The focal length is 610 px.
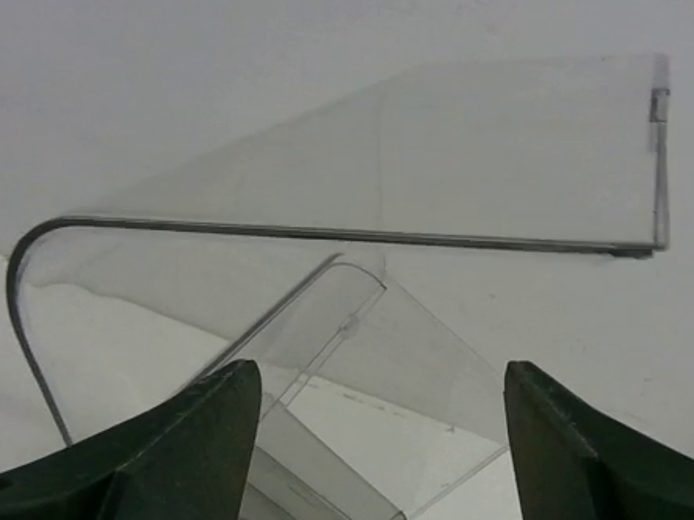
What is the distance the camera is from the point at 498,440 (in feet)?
2.693

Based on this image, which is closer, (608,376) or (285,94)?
(285,94)

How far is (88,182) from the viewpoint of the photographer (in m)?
0.592

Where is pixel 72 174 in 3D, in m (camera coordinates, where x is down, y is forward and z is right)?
(-0.077, 0.588, -0.248)

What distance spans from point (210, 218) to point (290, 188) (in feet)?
0.289

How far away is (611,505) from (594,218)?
1.828ft

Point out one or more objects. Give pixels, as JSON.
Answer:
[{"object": "clear plastic box lid", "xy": [494, 157]}]

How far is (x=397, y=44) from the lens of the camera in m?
0.491

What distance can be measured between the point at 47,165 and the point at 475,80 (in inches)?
15.19

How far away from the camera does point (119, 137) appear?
1.835 feet

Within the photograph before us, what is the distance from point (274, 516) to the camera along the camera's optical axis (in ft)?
1.731

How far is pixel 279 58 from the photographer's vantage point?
504 mm

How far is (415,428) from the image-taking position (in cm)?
77.6

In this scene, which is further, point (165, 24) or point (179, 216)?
point (179, 216)

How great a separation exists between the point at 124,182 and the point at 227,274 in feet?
0.445

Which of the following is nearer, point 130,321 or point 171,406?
point 171,406

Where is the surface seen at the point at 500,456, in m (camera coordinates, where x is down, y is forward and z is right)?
(0.273, 0.817, 0.213)

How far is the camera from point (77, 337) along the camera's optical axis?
25.01 inches
